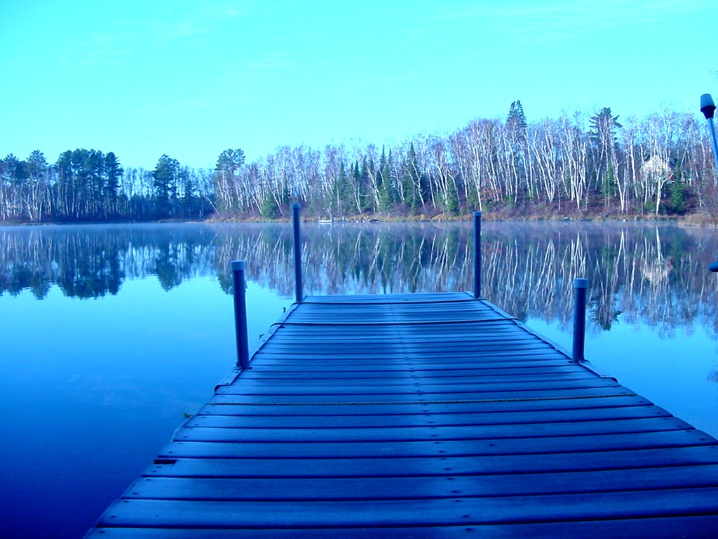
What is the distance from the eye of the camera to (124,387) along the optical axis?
5.49 m

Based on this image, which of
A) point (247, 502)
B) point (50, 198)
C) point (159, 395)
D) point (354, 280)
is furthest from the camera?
point (50, 198)

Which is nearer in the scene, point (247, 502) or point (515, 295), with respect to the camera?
point (247, 502)

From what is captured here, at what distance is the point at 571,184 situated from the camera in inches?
1522

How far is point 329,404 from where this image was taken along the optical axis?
9.80 feet

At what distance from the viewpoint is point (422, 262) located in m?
14.6

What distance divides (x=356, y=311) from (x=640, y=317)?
4240mm

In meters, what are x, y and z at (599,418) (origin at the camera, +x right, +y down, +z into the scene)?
(1.06, 0.66, 2.71)

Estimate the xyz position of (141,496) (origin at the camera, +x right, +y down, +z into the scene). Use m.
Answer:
(-0.72, 0.76, 2.05)

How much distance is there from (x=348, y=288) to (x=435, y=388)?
7.64 metres

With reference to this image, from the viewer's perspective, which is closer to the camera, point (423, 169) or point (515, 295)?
point (515, 295)

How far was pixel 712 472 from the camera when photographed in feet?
7.00

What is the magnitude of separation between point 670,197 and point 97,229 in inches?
1524

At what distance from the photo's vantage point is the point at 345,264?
48.8ft

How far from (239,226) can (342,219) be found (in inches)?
306

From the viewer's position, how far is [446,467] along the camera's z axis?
225 centimetres

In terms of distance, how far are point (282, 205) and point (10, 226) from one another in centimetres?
2336

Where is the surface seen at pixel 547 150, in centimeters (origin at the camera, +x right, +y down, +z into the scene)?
(1289, -814, 4225)

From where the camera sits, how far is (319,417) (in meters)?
2.80

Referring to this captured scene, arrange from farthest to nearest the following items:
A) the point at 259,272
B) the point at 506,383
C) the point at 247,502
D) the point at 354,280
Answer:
the point at 259,272, the point at 354,280, the point at 506,383, the point at 247,502

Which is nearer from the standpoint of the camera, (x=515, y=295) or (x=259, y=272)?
(x=515, y=295)

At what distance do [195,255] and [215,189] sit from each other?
135 feet

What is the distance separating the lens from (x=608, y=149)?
41594 millimetres
